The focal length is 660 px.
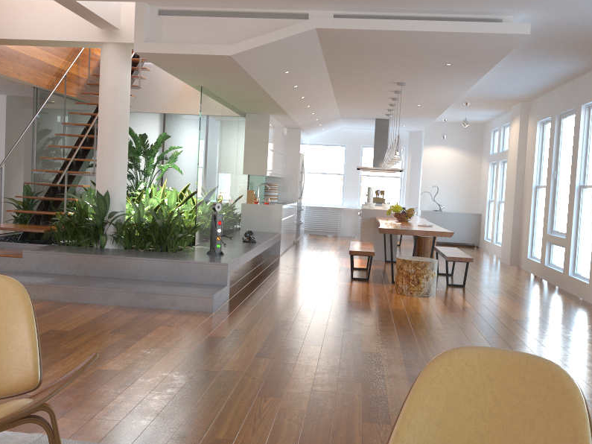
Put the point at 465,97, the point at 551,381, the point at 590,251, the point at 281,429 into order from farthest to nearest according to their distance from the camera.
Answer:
the point at 465,97 > the point at 590,251 > the point at 281,429 > the point at 551,381

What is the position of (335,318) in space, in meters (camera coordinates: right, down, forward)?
(0.35, 0.86, 5.87)

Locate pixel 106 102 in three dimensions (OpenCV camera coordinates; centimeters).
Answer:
(-204, -128, 709)

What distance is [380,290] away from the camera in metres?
7.64

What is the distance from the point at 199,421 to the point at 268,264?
6.25 metres

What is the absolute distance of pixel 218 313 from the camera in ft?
19.1

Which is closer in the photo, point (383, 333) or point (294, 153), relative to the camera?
point (383, 333)

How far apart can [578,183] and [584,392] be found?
15.8 feet

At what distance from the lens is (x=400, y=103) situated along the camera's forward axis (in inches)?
409

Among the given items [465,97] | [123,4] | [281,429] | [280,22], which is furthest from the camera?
[465,97]

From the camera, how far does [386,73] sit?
25.5ft

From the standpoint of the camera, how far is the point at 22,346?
102 inches

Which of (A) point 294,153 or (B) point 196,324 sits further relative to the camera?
(A) point 294,153

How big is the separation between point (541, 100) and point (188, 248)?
19.6 feet

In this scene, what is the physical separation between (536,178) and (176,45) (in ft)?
21.7

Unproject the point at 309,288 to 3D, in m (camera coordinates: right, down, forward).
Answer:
(0.15, 0.75, 7.47)

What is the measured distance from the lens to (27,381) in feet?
8.30

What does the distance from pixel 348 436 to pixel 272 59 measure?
4206mm

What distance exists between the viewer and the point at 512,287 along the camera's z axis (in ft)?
27.8

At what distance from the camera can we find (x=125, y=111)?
7171 mm

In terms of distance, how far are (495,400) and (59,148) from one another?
881 centimetres

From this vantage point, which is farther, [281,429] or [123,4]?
[123,4]

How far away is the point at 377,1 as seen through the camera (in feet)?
17.8
